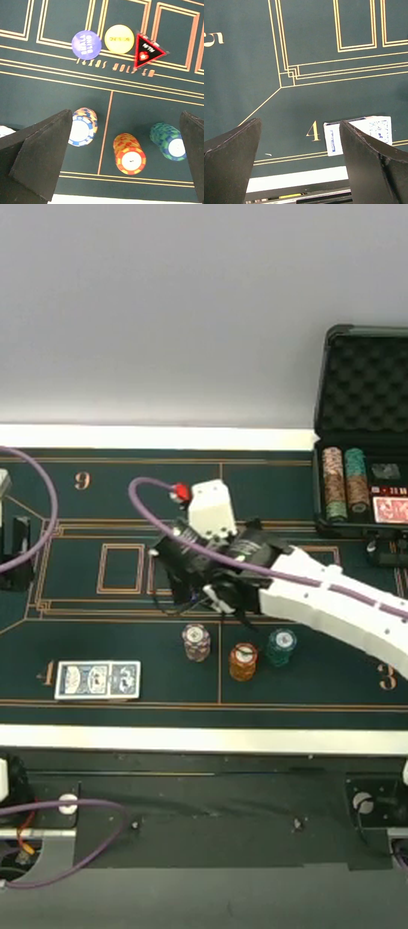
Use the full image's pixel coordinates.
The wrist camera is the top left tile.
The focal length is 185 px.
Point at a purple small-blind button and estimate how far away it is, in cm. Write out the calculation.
Position in the image: (85, 45)
Endpoints: (71, 45), (101, 45)
Span in the image = 101 - 71 = 30 px
True span ~ 4.9 cm
Depth = focal length * true span / span in the image = 185 * 4.9 / 30 = 30.2 cm
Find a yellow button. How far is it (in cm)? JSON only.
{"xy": [119, 39], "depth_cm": 30.8}
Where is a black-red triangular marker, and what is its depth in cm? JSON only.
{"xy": [147, 51], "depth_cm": 31.3}
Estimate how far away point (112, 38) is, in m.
0.31
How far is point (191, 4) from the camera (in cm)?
32.7
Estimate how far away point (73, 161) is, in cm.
31.2
